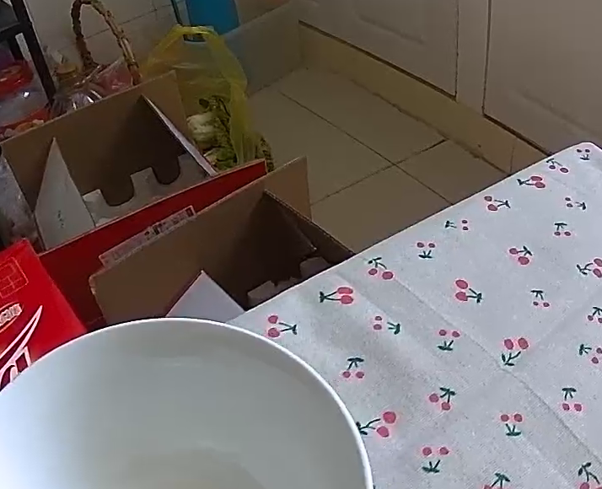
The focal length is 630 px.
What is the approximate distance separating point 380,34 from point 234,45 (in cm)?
35.4

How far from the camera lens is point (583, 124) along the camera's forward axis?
1.062m

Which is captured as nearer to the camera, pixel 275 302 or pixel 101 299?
pixel 275 302

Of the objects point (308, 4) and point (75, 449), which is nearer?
point (75, 449)

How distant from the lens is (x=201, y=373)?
0.523 feet

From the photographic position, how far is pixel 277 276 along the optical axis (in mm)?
842

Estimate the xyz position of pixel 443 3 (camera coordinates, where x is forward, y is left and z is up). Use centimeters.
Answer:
(121.5, -29.9, 50.6)

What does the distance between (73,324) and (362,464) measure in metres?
0.436

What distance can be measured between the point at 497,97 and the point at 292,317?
1059mm

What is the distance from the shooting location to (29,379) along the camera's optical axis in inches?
5.94

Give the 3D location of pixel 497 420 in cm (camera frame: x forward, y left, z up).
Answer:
(26.1, -8.9, -7.4)

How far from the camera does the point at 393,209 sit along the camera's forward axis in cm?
125.6

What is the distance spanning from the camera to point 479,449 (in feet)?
0.824

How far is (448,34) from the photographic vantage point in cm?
125.1

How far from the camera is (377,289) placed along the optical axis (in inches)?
12.65

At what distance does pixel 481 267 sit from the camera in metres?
0.329

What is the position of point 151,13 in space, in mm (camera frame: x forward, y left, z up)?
(1622, 389, 650)

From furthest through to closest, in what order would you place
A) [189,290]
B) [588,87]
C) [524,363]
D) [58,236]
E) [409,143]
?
1. [409,143]
2. [588,87]
3. [58,236]
4. [189,290]
5. [524,363]

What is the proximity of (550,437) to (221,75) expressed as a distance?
1085 millimetres

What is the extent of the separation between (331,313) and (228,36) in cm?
131.3

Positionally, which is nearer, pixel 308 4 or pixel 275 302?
pixel 275 302

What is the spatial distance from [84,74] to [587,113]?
0.929 meters

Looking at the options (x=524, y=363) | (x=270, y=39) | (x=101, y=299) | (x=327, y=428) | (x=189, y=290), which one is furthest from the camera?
(x=270, y=39)
